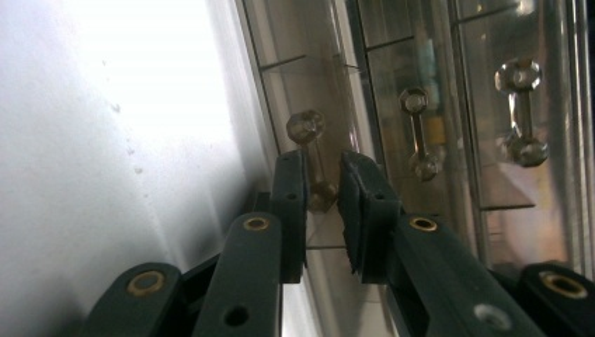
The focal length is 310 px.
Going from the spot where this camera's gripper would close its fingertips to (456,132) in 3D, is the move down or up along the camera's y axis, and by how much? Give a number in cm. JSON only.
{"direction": "up", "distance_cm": 2.0}

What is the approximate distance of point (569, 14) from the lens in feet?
0.316

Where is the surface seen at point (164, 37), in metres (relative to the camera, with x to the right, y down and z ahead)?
(-0.034, -0.034, 0.078)

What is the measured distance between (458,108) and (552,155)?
3.5cm

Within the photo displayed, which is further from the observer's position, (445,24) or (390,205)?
(445,24)

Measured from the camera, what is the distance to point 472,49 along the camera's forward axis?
108 mm

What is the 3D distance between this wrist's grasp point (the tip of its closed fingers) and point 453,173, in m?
0.054

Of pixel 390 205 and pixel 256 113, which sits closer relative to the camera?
pixel 390 205

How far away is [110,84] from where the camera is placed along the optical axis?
0.063m

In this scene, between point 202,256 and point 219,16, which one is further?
point 219,16

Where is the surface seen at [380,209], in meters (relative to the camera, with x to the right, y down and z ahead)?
(0.020, 0.010, 0.073)

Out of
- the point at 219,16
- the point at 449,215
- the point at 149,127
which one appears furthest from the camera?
the point at 449,215

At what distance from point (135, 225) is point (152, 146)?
0.060ft

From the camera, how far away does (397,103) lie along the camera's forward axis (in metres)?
0.120

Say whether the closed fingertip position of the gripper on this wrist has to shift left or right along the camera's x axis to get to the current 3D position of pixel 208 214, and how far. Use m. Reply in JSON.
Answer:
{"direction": "left", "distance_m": 0.033}

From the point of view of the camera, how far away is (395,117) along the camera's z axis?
0.121 metres

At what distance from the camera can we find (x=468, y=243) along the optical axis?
0.126 m

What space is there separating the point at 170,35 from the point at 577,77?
0.126 metres

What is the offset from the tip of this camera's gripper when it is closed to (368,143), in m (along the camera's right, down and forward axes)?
(0.019, -0.016, 0.007)

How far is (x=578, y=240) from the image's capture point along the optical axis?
111 mm

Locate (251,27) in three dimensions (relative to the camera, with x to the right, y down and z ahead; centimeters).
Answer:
(-1.5, -4.8, 10.3)

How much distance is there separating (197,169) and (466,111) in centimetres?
9.7

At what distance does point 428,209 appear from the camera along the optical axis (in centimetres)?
12.7

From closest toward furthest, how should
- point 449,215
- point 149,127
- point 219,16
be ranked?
point 149,127 → point 219,16 → point 449,215

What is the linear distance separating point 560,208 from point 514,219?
0.58 inches

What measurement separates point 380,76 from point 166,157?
8.6cm

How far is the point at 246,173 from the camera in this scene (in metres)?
0.100
